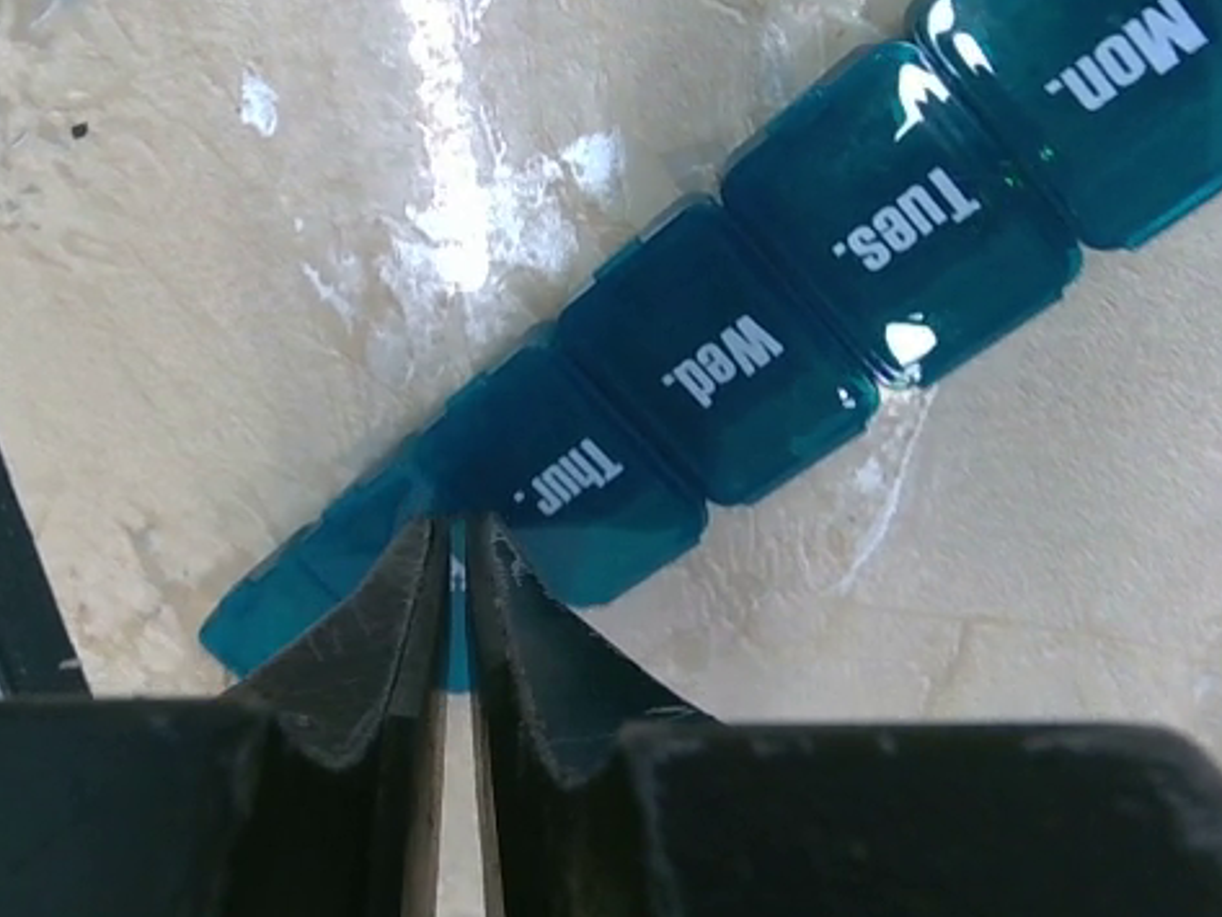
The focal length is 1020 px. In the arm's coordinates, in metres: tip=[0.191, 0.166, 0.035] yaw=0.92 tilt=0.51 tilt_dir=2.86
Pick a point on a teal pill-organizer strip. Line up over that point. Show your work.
Teal pill-organizer strip: at (1083, 60)
Going straight down, the gripper lands at: (466, 505)
Offset right in the picture ≈ 0.072 m
Offset up in the picture ≈ 0.067 m
Picture right, in the arm's axes = (cos(yaw), sin(yaw)) = (cos(0.92), sin(0.92)) = (0.606, 0.796)
Picture up, in the arm's axes = (-sin(yaw), cos(yaw)) = (-0.796, 0.606)
Move = offset right * picture right + offset up * picture up = 0.072 * (0.606, 0.796) + 0.067 * (-0.796, 0.606) = (-0.010, 0.098) m
New position = tip + move = (0.191, 0.166) + (-0.010, 0.098) = (0.181, 0.264) m
Distance to move = sqrt((-0.010)^2 + 0.098^2) = 0.099 m
Lined up already (within 0.02 m)? 0.099 >= 0.02, so no
